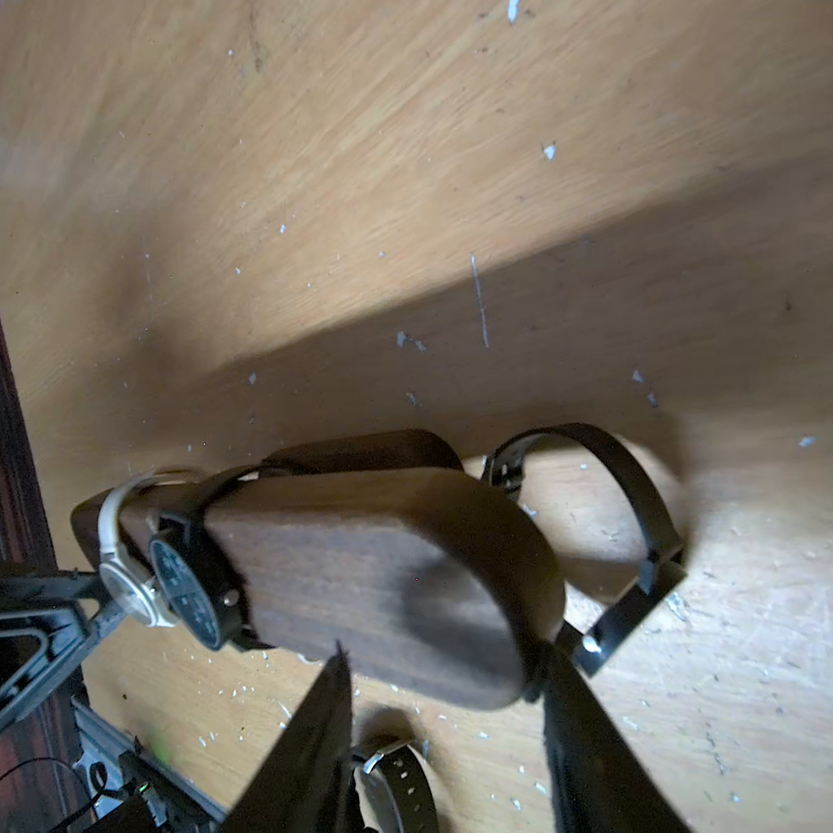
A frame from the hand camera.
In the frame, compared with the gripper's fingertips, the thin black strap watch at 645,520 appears higher.
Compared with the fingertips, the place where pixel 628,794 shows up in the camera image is lower.
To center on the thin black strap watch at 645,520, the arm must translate right.
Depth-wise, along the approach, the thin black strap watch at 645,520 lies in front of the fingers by 36 millimeters.
